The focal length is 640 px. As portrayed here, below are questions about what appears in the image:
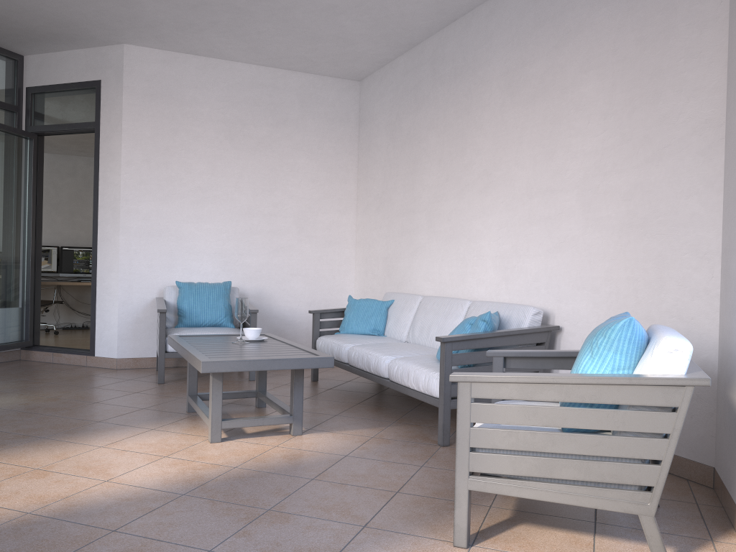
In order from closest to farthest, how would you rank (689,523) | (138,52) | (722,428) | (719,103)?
(689,523)
(722,428)
(719,103)
(138,52)

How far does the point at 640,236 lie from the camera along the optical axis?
3287mm

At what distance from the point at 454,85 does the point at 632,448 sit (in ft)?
11.7

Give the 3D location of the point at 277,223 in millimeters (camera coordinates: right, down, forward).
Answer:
(-889, -520, 6279)

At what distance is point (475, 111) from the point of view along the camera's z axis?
4.68 meters

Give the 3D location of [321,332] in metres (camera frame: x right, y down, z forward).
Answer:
(-0.39, 0.48, 5.40)

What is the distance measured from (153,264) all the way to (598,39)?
13.5 feet

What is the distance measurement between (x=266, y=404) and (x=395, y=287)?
1840mm

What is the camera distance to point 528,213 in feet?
13.5

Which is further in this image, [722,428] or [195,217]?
[195,217]

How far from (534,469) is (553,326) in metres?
1.75

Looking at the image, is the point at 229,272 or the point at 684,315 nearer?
the point at 684,315

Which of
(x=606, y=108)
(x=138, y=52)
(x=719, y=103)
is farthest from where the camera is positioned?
(x=138, y=52)

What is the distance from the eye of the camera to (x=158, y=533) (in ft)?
7.38

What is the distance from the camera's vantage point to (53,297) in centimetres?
982

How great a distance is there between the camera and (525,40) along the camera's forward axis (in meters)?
4.16

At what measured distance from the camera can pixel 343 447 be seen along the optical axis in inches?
134

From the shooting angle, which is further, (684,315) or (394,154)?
(394,154)

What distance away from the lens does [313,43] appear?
18.1 ft

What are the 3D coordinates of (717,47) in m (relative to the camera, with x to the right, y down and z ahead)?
(1.60, -1.04, 2.91)

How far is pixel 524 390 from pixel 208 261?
441 centimetres

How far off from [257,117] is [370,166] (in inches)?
46.9

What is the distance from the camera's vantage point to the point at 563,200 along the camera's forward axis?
12.5ft
